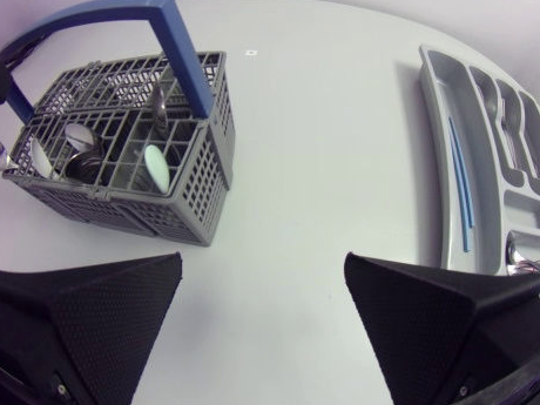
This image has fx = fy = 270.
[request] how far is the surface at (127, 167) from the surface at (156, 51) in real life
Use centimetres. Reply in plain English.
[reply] Straight-line distance, the surface at (156, 51) to the surface at (127, 167): 37 centimeters.
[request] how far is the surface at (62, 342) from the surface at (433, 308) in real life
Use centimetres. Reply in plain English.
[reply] Straight-line distance, the surface at (433, 308) to the surface at (62, 342): 8 centimeters.
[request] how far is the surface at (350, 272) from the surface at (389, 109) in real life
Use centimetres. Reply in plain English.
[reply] Straight-line distance, the surface at (389, 109) to the surface at (350, 272): 31 centimeters.
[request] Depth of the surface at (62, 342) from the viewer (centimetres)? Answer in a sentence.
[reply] The camera's distance to the surface at (62, 342) comes out to 4 centimeters.
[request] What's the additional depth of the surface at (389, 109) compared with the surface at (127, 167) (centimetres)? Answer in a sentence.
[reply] Depth-wise, the surface at (389, 109) exceeds the surface at (127, 167) by 16 centimeters.
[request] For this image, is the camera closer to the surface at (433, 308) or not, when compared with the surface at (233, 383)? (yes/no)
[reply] Yes.
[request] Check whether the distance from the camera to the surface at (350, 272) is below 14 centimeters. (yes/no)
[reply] Yes.
